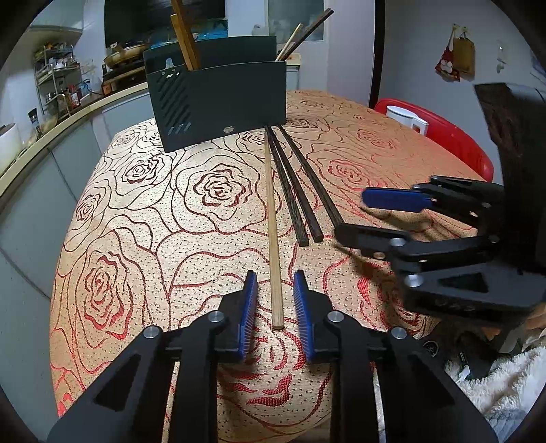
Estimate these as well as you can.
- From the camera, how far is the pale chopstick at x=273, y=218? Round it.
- 17 cm
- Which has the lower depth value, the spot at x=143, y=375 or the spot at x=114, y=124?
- the spot at x=143, y=375
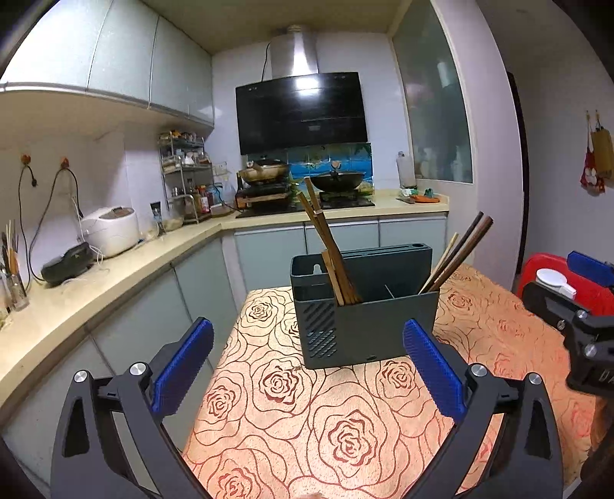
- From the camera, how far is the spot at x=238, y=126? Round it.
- 138 cm
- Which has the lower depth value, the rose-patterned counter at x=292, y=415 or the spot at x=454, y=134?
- the rose-patterned counter at x=292, y=415
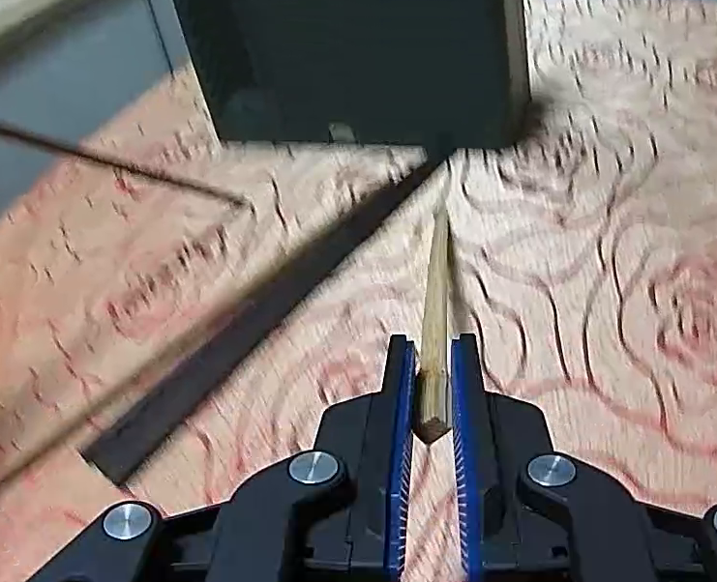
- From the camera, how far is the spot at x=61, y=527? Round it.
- 20 cm
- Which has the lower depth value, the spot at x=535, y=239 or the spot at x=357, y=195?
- the spot at x=535, y=239
